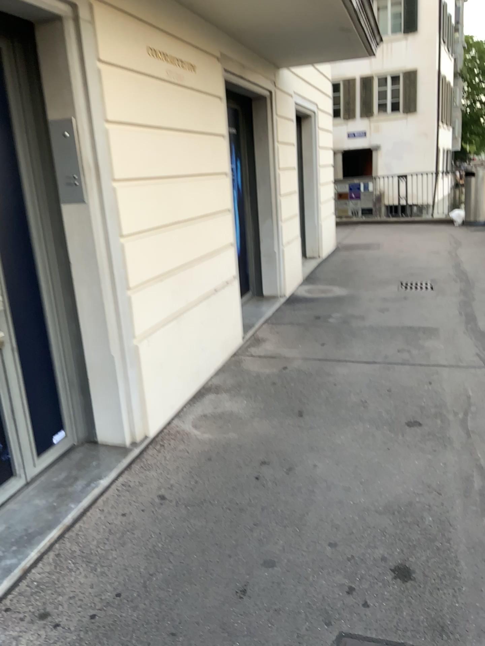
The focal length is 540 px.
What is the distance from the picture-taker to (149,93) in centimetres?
298

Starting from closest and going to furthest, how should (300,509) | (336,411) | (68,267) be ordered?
(300,509)
(68,267)
(336,411)

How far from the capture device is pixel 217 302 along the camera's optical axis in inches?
162

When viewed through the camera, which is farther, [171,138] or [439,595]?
[171,138]

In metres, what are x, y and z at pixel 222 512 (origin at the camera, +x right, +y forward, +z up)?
(-0.09, 2.33, -0.82)

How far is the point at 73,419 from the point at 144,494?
671mm

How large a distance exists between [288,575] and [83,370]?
153 centimetres

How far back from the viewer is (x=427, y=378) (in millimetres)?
3580

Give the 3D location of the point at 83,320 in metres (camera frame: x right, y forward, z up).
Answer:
(-0.82, 2.78, 0.00)

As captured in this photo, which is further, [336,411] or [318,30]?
[318,30]

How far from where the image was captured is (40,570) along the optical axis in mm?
2047

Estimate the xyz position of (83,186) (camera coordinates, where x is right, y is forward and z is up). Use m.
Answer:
(-0.76, 2.57, 0.64)

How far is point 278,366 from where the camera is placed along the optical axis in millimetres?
4004

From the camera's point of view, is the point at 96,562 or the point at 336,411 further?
the point at 336,411

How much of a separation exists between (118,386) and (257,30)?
301 cm

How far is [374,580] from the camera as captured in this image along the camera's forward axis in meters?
1.91

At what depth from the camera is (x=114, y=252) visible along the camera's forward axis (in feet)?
8.98

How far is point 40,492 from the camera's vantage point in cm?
251

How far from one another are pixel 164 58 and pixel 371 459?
253 centimetres

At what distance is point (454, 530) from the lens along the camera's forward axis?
2.14 m

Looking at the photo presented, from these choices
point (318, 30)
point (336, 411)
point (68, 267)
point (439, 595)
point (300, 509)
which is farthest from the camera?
point (318, 30)

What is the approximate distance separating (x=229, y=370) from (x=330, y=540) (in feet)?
6.42

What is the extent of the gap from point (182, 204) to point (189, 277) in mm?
478
